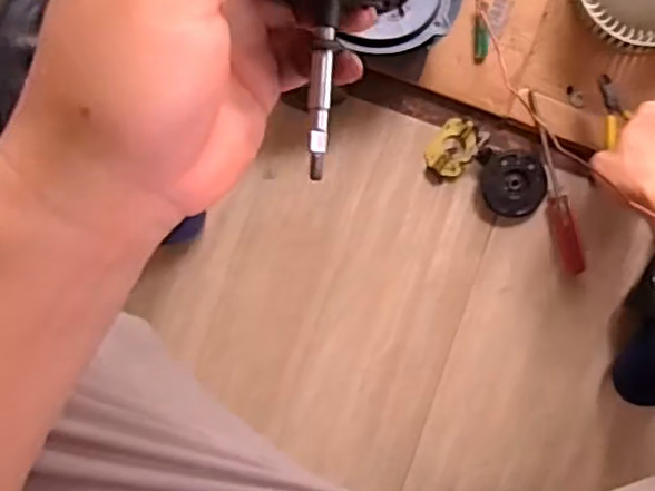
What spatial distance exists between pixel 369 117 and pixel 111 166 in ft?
1.80

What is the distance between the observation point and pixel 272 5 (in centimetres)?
28.1

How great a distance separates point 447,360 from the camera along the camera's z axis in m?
0.76

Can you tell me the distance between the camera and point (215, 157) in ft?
0.81

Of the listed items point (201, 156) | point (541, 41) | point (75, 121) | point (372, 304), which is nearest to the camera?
point (75, 121)

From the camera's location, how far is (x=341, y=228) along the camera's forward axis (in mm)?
768

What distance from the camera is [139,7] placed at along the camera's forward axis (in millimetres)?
199

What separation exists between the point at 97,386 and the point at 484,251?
0.45 m

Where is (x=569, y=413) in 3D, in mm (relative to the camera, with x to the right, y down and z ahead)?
(263, 184, 747)

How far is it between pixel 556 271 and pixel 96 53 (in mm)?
611

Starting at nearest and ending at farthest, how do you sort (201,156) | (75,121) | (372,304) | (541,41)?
(75,121) → (201,156) → (541,41) → (372,304)

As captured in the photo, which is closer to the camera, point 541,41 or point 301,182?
point 541,41

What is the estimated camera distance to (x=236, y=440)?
421 mm

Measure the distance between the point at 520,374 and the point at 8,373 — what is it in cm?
59.3

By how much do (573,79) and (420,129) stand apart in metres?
0.17

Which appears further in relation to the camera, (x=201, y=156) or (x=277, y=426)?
(x=277, y=426)

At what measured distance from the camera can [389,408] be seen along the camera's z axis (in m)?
0.77

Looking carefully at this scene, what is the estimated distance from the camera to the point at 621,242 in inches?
27.54

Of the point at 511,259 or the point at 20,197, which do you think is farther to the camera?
the point at 511,259

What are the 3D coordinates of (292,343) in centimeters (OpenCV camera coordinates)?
(-2.8, 9.9, 77.8)

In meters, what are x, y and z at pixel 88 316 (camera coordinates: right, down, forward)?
(-0.073, 0.022, 0.260)

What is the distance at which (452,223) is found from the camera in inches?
29.28

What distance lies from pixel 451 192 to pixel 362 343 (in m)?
0.18
